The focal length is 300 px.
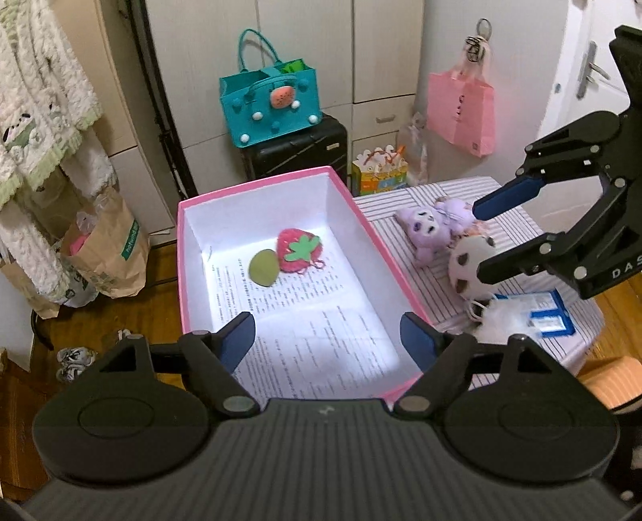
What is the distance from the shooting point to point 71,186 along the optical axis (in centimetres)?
84.9

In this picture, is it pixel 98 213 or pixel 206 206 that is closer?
pixel 206 206

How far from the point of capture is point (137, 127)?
911mm

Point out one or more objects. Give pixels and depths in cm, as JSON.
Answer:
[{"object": "red strawberry plush", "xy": [299, 251], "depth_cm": 38.4}, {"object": "pink box", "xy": [395, 273], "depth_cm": 27.9}, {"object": "green sponge", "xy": [264, 267], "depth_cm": 37.5}, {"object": "teal bag", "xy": [273, 104], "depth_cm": 77.9}, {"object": "black suitcase", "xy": [297, 150], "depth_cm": 91.7}, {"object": "blue-white packet", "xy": [550, 315], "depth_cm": 32.3}]

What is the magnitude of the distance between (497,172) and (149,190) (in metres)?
1.377

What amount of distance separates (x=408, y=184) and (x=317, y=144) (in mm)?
669

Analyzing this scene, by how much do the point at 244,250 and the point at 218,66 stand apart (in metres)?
0.730

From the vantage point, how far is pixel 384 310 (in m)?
0.327

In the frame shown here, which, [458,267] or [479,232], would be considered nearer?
[458,267]

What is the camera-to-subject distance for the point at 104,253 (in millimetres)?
798

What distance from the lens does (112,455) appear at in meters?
0.033

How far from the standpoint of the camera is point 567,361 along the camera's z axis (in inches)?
11.33

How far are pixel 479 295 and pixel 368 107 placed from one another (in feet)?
3.503

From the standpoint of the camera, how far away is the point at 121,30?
0.679m

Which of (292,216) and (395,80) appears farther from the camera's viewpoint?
(395,80)

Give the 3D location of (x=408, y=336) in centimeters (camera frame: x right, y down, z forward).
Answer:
(4.0, 4.3, 13.6)

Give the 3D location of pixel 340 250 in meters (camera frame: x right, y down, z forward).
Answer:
(0.023, 0.004, 0.423)

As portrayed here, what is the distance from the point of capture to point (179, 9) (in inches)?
23.49
